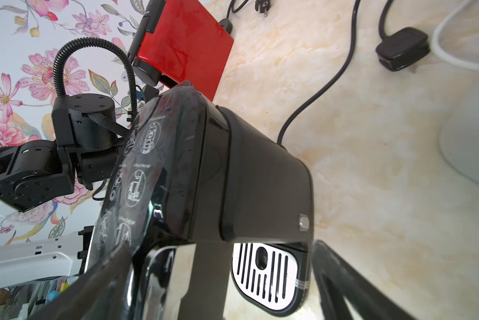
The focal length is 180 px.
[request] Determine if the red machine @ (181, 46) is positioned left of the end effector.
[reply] Yes.
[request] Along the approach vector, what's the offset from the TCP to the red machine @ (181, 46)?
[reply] I'd say 15.8 in.
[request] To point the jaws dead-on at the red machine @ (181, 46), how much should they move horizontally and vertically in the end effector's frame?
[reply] Shift 3.7 in left and 3.8 in up.
